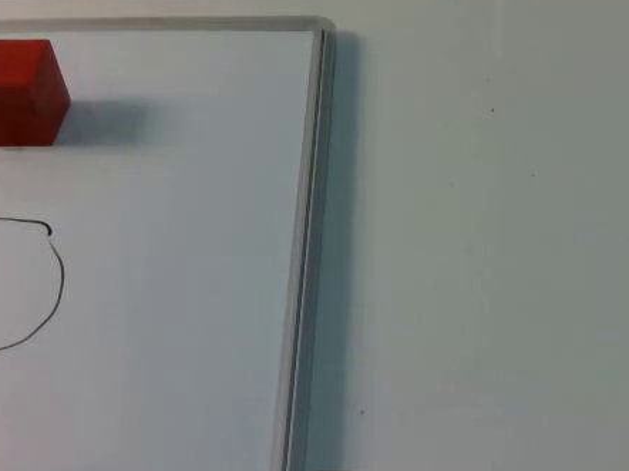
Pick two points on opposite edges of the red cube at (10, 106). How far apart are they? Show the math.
True size ≈ 6.7 cm
Opposite edges: (9, 41), (11, 146)
Apparent size = sqrt((11 - 9)^2 + (146 - 41)^2) = 105 px
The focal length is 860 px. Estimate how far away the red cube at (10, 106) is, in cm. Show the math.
Distance from the camera = focal length * true size / apparent size = 860 * 6.7 / 105 = 54.9 cm
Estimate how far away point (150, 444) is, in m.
0.431
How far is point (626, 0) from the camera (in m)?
0.690
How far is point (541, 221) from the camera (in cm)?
53.3
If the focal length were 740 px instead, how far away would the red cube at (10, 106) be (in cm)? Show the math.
Distance from the camera = focal length * true size / apparent size = 740 * 6.7 / 105 = 47.2 cm
